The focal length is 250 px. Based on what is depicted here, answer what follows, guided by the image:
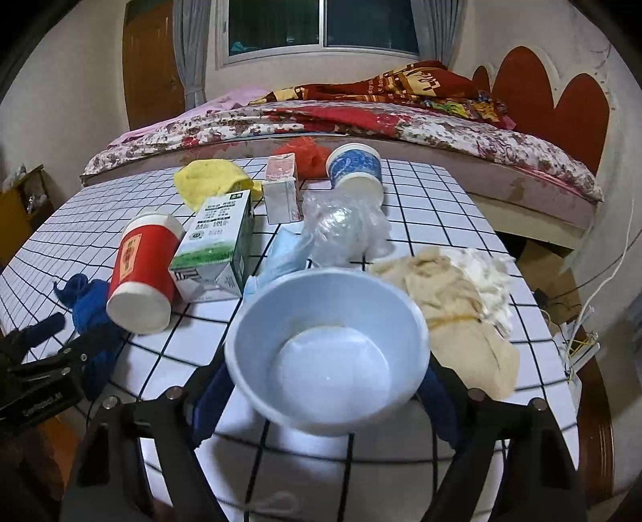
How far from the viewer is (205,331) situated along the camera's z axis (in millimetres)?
161

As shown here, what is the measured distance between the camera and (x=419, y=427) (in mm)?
108

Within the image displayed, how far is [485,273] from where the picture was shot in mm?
143

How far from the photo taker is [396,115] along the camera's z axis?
0.48 meters

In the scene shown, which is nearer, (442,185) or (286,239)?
(286,239)

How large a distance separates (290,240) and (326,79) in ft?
6.43

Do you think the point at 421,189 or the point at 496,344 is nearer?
the point at 496,344

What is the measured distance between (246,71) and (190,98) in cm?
50.8

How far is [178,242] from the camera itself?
0.18 m

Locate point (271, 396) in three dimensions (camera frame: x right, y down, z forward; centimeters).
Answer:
(-2.5, 5.8, 10.7)

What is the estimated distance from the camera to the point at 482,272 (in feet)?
0.47

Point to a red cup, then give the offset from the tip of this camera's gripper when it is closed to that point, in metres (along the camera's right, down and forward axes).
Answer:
[141,273], offset (-0.126, -0.039, 0.005)

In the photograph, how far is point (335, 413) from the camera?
101mm

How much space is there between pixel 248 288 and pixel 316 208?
0.09m

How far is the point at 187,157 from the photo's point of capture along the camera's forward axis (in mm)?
528

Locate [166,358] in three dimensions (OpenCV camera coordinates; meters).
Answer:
(-0.112, 0.058, 0.142)

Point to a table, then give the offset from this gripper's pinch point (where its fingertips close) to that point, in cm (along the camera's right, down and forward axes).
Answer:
(441, 209), offset (15.2, -12.4, 15.6)

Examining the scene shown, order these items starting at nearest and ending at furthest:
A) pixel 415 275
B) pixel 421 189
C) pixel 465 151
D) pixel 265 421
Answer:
1. pixel 265 421
2. pixel 415 275
3. pixel 421 189
4. pixel 465 151

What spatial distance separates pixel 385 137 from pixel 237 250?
45.8cm
